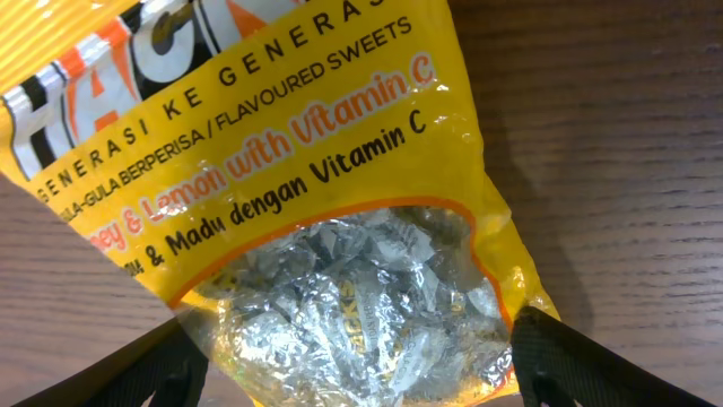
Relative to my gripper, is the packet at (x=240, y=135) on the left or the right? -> Left
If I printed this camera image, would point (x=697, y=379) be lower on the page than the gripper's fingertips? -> Yes
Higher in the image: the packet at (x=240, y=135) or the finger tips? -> The packet at (x=240, y=135)
